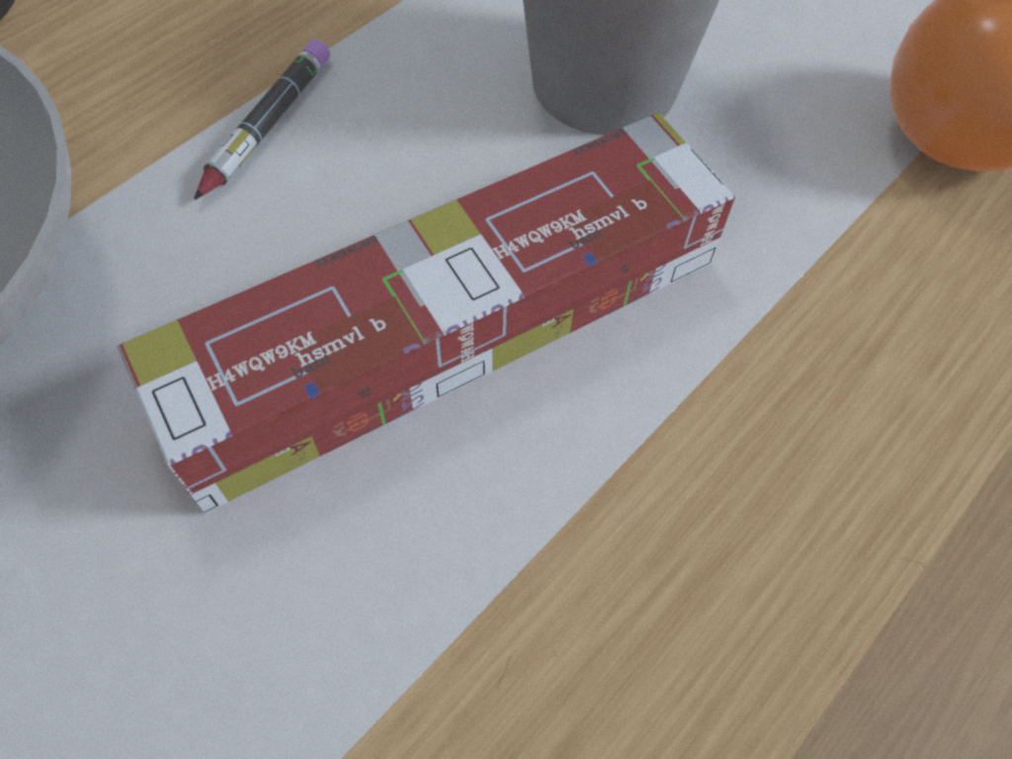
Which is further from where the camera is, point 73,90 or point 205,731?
point 73,90

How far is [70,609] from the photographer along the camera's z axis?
0.27m

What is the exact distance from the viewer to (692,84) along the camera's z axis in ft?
1.26

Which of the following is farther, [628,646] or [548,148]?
[548,148]

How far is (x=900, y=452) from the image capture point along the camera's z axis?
30.0 centimetres

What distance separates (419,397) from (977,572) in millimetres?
1194

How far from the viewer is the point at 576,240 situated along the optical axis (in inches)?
11.46

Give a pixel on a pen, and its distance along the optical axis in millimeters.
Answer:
(263, 118), 356 millimeters

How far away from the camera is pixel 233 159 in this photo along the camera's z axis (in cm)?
34.7

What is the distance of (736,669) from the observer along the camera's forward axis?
264 mm

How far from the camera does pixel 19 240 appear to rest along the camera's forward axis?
0.32 m

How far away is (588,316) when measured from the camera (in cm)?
31.6

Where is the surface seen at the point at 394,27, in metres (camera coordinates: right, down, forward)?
(-0.050, -0.159, 0.397)

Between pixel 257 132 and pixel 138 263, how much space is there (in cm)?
7.1

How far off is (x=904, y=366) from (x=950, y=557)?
107.8 cm

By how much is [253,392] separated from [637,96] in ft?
0.63

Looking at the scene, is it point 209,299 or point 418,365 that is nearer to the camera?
point 418,365

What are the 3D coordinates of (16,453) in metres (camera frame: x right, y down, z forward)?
(-0.163, 0.024, 0.294)
